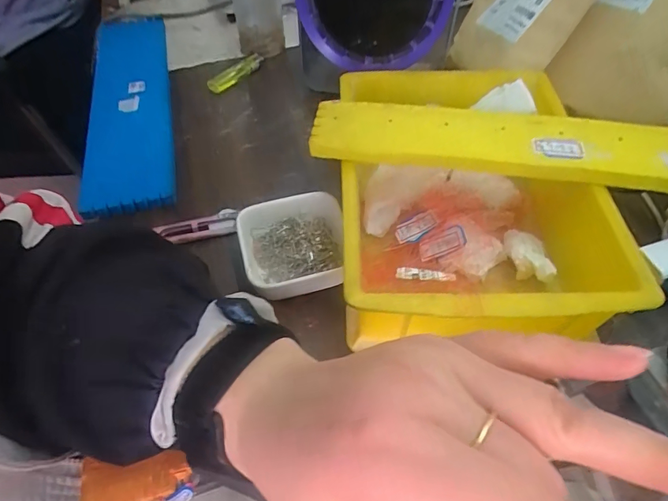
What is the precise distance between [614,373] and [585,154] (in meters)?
0.219

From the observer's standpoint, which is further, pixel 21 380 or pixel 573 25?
pixel 573 25

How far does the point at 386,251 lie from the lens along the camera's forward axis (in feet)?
1.142

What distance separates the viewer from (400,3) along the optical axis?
0.489 metres

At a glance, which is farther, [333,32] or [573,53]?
[333,32]

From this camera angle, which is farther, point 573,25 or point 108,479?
point 573,25

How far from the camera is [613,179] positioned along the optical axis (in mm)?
294

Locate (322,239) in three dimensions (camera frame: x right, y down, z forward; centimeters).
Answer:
(-0.9, -0.9, 35.5)

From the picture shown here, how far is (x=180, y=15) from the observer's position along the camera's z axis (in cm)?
54.7

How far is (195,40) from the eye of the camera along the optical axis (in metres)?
0.625

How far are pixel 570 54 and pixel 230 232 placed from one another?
333 millimetres

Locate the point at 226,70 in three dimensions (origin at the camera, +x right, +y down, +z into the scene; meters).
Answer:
(-0.123, -0.205, 0.503)

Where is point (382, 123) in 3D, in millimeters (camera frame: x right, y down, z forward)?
(35, -92, 323)

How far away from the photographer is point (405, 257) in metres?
0.340

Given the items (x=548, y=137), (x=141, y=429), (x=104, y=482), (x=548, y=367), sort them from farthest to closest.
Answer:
(x=548, y=137)
(x=104, y=482)
(x=141, y=429)
(x=548, y=367)

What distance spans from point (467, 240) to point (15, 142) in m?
0.795

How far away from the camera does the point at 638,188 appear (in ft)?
0.967

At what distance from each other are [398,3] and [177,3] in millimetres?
255

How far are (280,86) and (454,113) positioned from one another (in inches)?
10.20

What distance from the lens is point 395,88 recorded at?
15.74 inches

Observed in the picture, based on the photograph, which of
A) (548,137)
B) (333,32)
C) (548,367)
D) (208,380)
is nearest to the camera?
(548,367)

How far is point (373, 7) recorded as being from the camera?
19.10 inches

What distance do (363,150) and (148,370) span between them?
0.663 ft
